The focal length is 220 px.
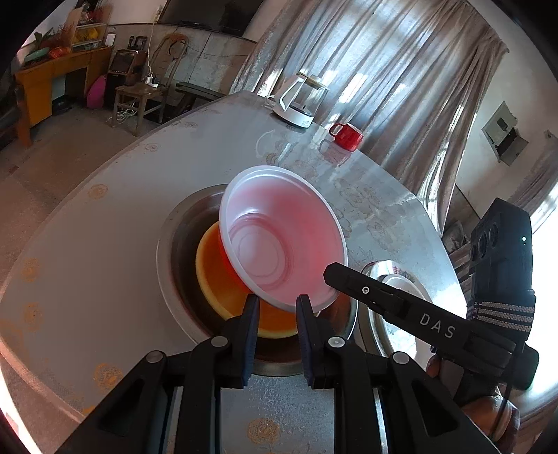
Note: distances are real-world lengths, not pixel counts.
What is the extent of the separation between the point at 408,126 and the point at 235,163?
5.932ft

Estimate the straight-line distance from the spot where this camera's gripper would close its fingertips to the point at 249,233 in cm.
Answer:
7.3

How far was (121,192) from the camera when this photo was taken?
0.637 ft

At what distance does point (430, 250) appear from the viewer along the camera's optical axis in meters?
0.542

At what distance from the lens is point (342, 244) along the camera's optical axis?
0.602 ft

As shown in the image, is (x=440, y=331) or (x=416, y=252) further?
(x=416, y=252)

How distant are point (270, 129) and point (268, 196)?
0.394 meters

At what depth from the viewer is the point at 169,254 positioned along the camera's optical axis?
0.428 ft

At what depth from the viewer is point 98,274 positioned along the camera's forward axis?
13.8cm

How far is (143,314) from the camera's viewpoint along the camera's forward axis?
0.143 metres

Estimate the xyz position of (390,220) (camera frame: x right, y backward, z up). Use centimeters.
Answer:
(29.0, -49.0, 5.9)

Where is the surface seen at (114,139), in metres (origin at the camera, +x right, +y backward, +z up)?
(-1.373, -1.262, 0.888)

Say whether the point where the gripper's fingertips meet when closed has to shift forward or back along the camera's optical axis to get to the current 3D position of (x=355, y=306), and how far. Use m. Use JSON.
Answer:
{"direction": "forward", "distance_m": 0.047}

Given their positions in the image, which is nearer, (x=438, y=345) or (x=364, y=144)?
(x=438, y=345)

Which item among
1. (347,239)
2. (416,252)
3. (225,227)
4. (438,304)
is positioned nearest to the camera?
(225,227)

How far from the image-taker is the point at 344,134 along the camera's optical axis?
0.667 metres

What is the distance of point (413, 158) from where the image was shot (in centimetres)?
147.1

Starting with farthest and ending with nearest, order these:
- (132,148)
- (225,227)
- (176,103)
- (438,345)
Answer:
(176,103), (132,148), (225,227), (438,345)

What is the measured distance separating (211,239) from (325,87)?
1.987 feet

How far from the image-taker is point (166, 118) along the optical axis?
165.7 centimetres

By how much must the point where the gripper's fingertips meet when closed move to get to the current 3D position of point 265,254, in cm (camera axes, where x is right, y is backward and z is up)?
(-0.9, -5.7, 2.6)

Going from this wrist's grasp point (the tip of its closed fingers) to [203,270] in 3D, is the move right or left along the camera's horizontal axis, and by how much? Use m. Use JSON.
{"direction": "left", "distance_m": 0.052}

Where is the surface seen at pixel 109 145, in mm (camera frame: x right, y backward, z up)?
(-1348, -1199, 793)

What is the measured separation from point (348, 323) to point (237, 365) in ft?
0.399

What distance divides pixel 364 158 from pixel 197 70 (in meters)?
1.805

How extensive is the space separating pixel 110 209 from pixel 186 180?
10.8cm

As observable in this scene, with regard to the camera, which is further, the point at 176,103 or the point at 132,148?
the point at 176,103
